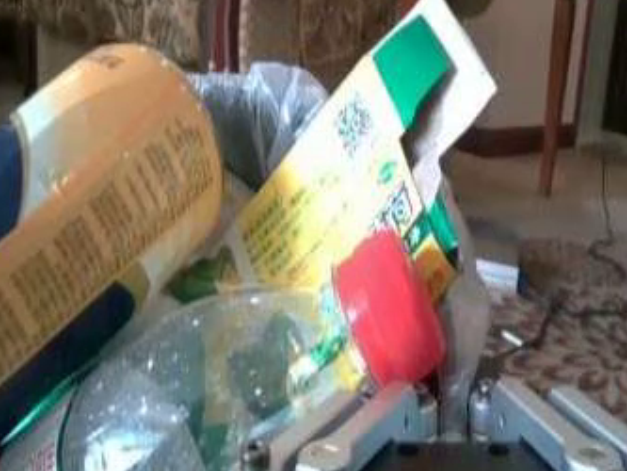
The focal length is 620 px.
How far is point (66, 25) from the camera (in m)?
2.06
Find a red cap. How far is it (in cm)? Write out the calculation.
Location: (383, 313)
Opposite edges: (348, 331), (430, 292)
Span in the image = sqrt((430 - 348)**2 + (331 - 292)**2) = 91 px
Actual span ~ 2.3 cm
Distance = focal length * actual span / span in the image = 620 * 2.3 / 91 = 15.7 cm
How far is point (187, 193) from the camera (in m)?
0.20
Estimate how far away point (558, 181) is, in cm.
251.5
